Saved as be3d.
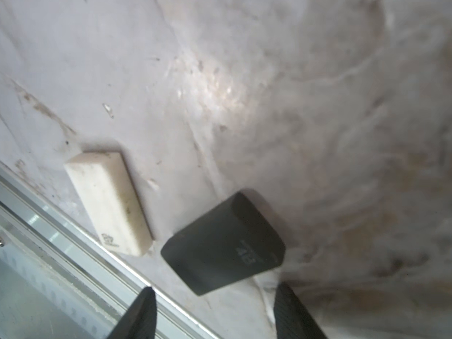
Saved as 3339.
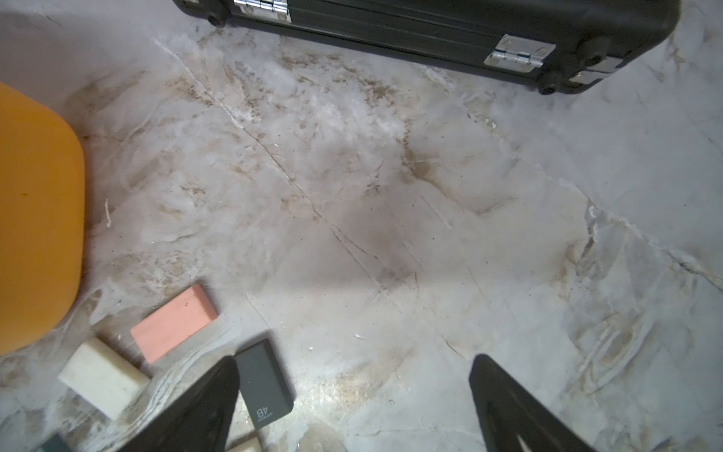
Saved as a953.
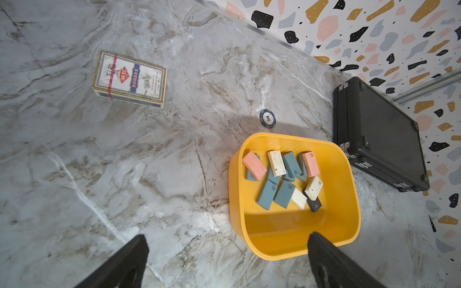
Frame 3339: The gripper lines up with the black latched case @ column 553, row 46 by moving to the right.
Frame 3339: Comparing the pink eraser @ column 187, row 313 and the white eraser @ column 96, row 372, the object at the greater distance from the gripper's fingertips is the white eraser.
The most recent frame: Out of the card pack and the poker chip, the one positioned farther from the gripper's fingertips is the poker chip.
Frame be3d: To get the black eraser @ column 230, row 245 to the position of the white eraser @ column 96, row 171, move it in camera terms 5 cm left, 2 cm up and 1 cm forward.
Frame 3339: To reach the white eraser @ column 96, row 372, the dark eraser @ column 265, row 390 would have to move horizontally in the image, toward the left.
